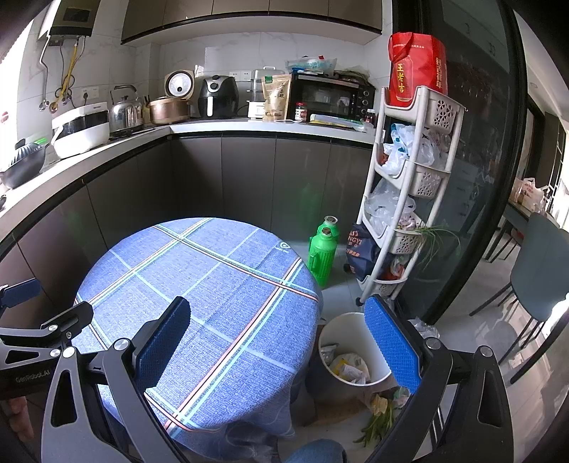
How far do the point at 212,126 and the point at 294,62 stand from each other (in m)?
0.677

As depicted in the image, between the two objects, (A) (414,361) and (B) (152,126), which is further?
(B) (152,126)

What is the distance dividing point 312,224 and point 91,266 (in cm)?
123.3

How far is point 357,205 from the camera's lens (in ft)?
4.295

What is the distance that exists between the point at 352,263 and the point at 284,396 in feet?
2.934

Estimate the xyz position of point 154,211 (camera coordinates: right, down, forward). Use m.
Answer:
(-0.667, -0.152, 1.038)

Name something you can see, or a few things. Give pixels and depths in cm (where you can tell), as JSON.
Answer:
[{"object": "chair", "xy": [541, 271]}, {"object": "wrapper", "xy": [379, 404], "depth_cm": 55.5}, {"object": "counter", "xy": [221, 126], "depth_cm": 105.4}, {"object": "white trash bin", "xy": [352, 353], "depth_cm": 55.4}, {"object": "red bag", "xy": [416, 68]}, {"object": "white tiered rack", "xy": [409, 185], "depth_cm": 69.7}]

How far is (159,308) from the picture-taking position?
369 mm

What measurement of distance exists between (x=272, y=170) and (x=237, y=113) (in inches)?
22.12

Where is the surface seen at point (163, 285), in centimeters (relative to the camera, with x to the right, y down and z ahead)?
(-24.7, 10.0, 41.8)

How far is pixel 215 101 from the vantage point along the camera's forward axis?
3.612ft

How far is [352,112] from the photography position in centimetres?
120.1

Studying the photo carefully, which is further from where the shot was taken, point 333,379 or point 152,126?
point 152,126

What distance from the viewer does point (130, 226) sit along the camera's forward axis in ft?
2.700

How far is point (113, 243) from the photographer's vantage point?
0.713 metres

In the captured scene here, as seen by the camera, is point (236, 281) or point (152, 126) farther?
point (152, 126)

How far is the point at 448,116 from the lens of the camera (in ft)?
1.715

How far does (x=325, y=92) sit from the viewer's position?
46.78 inches
